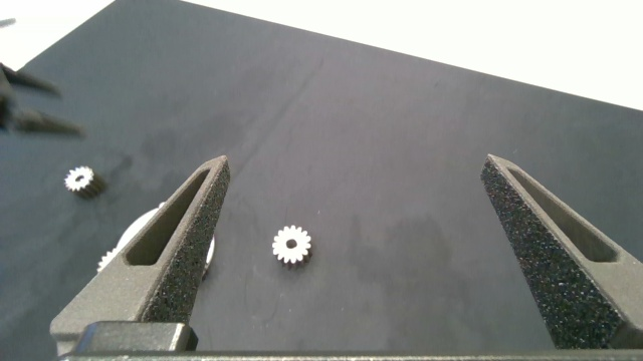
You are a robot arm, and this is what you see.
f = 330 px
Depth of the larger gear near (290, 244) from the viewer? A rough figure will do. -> Estimated at 0.45 metres.
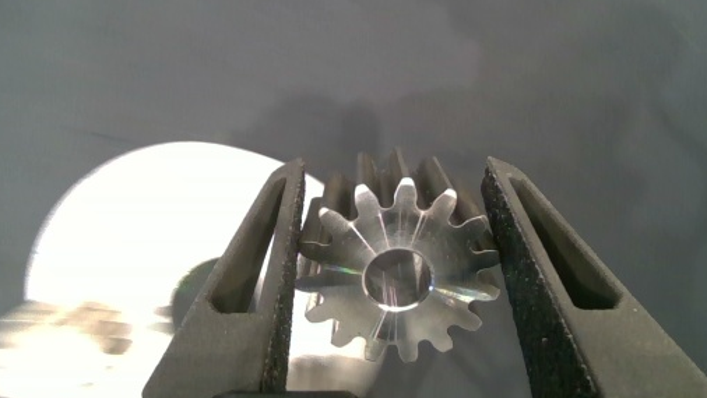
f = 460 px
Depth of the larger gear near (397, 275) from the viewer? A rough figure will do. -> Estimated at 0.11 metres.
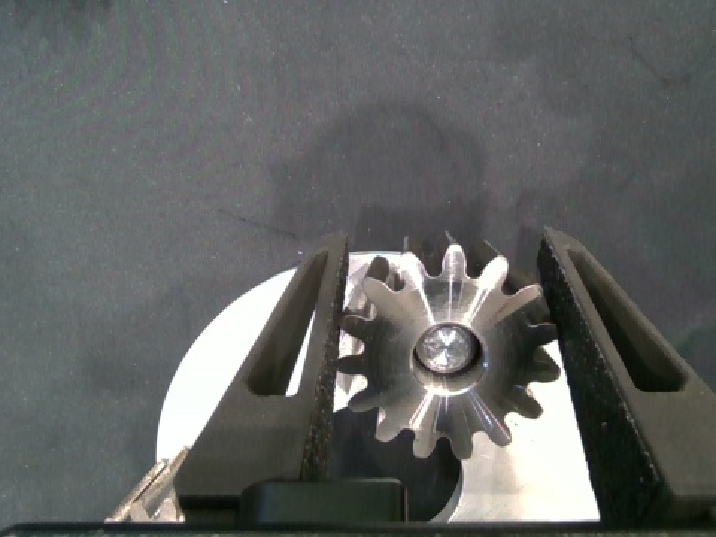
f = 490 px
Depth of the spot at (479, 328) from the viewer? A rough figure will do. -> Estimated at 0.10 metres.
